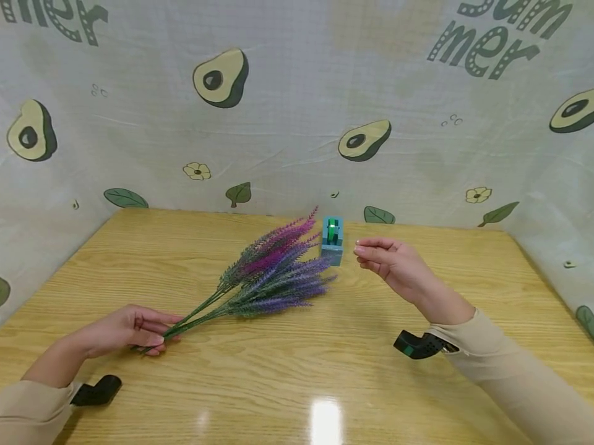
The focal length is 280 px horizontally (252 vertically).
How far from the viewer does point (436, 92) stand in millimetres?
458

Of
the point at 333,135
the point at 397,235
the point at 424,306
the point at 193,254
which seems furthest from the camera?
the point at 397,235

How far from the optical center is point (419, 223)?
699 mm

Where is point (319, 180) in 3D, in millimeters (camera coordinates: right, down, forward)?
(50, -103, 629)

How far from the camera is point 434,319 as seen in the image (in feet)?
1.094

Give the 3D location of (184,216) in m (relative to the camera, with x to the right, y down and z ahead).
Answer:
(-0.282, -0.018, 0.728)

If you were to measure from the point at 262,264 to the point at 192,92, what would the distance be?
1.126ft

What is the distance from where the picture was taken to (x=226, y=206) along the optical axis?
0.723 m

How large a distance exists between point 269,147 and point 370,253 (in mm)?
325

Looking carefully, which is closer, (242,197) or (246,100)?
(246,100)

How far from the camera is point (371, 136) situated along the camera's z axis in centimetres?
52.5

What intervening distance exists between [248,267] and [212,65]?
358mm

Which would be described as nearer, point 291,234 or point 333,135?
point 291,234

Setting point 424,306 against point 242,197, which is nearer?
point 424,306

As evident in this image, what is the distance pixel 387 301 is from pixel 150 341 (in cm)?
40.0

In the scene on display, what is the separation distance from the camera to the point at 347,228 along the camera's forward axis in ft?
2.297

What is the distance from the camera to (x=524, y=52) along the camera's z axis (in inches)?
15.86

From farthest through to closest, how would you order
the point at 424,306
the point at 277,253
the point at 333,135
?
the point at 333,135 → the point at 277,253 → the point at 424,306

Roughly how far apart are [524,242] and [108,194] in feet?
3.242

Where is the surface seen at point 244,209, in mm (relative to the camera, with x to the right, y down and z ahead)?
(-131, -36, 725)

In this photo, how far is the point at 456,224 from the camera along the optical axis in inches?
27.33

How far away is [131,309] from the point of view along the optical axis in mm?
431

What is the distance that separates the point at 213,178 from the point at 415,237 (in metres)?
0.504
